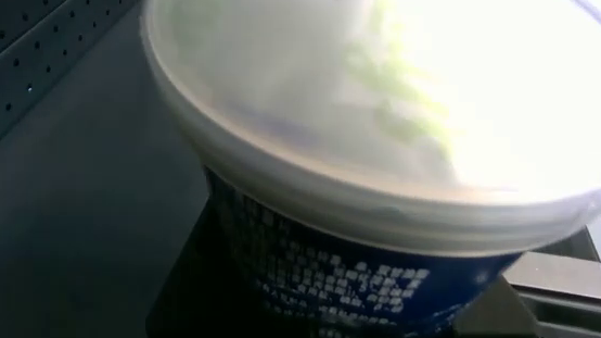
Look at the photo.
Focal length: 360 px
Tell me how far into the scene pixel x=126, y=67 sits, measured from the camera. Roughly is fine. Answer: Roughly 34 centimeters from the viewpoint.
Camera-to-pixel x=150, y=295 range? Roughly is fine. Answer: 21 centimeters from the camera.
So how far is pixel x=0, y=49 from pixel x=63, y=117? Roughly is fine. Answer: That's roughly 6 centimeters.
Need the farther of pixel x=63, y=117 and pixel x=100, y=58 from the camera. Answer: Pixel x=100, y=58 lies farther out.
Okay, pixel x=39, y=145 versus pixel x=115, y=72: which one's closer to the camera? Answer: It's pixel x=39, y=145.
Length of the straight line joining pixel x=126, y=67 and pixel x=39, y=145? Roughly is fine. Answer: Estimated: 11 centimeters.
